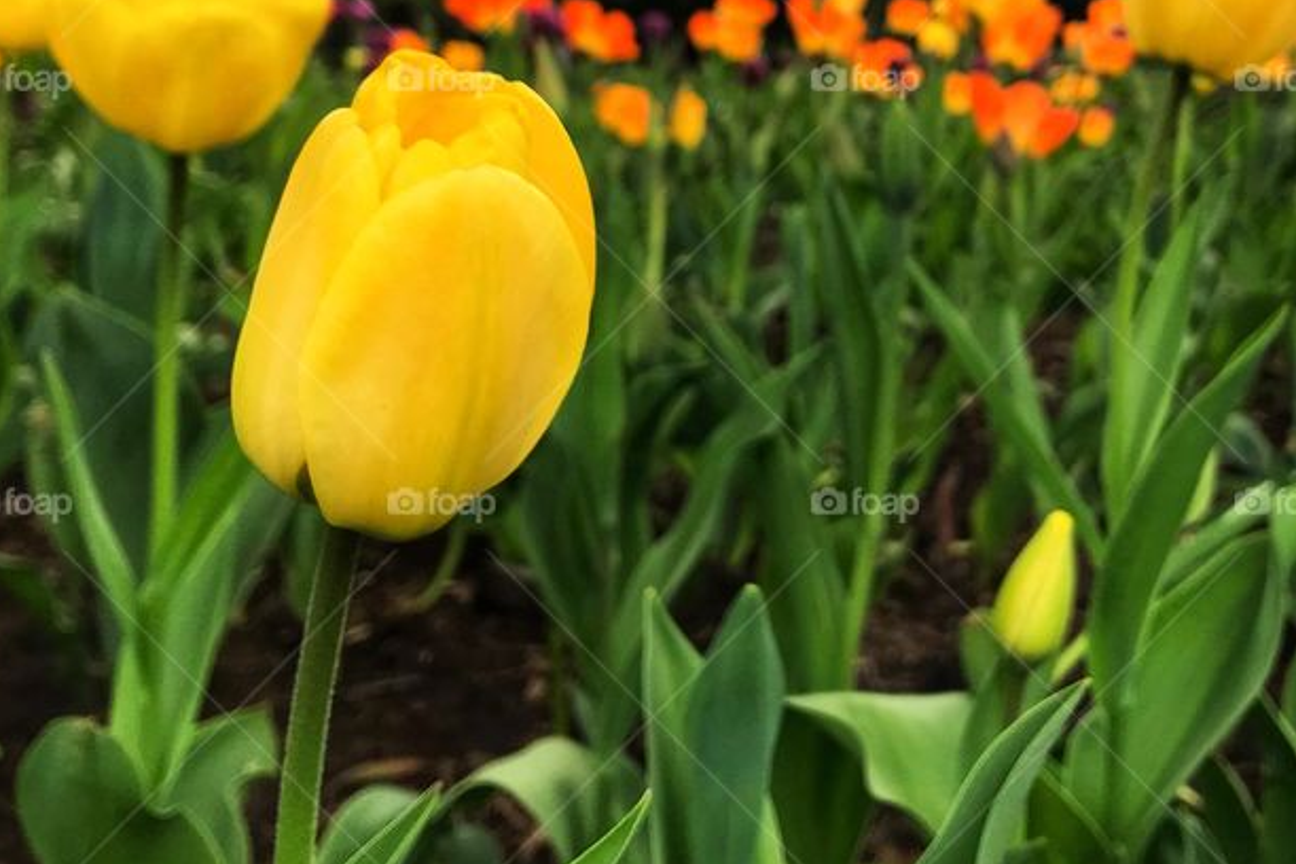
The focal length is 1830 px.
the yellow tulip at [418, 297] aperture needed = 4.5 cm
the green stem at [166, 354] physical width = 0.6 cm
farther target (the green leaf at [1159, 515], the tulip petal at [299, 293]) = the green leaf
length estimate for the yellow tulip at [418, 297] = 6.5 cm
